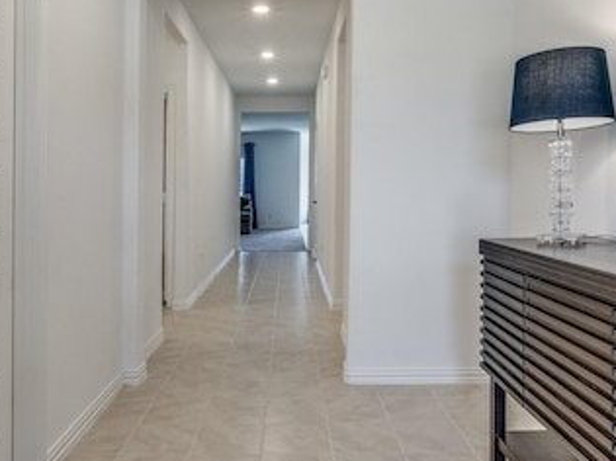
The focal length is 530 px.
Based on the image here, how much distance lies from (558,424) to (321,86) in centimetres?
549

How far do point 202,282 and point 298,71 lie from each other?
3150 mm

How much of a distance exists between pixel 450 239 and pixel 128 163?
6.20 feet

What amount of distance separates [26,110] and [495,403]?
7.03 feet

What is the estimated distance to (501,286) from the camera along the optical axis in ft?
6.68

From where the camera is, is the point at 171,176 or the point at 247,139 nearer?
the point at 171,176

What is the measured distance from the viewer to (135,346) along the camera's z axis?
3.03 metres

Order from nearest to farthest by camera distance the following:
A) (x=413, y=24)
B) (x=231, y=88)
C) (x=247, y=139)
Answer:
(x=413, y=24), (x=231, y=88), (x=247, y=139)

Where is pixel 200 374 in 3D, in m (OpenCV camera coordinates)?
(-0.66, 0.86, 3.25)

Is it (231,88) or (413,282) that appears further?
(231,88)

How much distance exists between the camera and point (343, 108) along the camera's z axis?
13.8 feet

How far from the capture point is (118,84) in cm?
278

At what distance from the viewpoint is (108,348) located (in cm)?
276

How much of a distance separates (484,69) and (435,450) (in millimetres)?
2014

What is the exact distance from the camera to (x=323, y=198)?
246 inches

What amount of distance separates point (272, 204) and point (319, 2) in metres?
9.69

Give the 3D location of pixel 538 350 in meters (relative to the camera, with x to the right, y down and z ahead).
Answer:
(0.73, 0.37, 1.74)

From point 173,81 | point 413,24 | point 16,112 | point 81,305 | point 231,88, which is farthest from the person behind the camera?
point 231,88

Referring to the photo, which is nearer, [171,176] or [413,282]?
[413,282]

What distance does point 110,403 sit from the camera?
276cm

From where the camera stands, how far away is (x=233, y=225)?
8621mm

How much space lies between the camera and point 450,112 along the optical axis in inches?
118

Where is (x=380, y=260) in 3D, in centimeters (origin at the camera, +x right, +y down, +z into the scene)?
(41, 16, 306)
